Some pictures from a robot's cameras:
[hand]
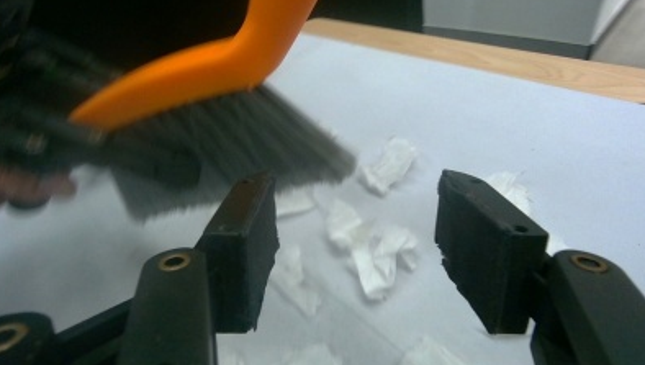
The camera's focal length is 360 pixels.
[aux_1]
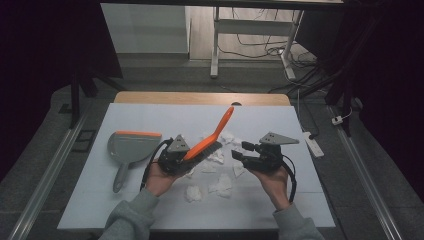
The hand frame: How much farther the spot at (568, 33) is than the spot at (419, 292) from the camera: 48.2 inches.
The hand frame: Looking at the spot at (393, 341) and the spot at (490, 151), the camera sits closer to the spot at (393, 341).
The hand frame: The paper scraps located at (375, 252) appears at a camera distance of 9.2 inches.
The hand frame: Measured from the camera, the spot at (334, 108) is 15.6 inches away.
